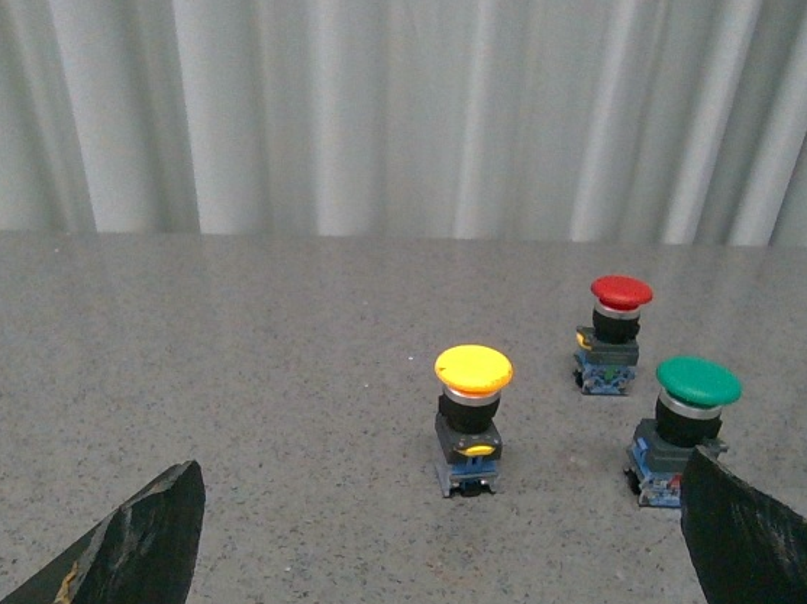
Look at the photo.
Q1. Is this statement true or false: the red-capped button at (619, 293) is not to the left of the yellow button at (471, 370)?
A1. true

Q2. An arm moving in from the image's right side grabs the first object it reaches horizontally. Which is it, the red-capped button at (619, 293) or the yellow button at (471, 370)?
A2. the red-capped button

